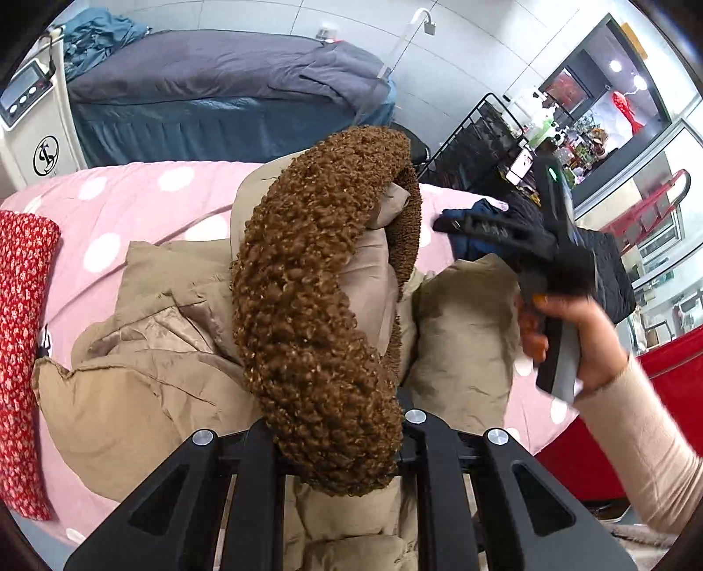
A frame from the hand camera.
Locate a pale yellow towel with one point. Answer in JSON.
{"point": null}
Tell me how far it is between the surface at (x=214, y=153) and the surface at (x=209, y=236). In inches, please. Answer in JSON.
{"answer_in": 30.7}
What's the camera's distance to the surface at (x=254, y=161)? In inches, please. Answer in JSON.
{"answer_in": 36.5}
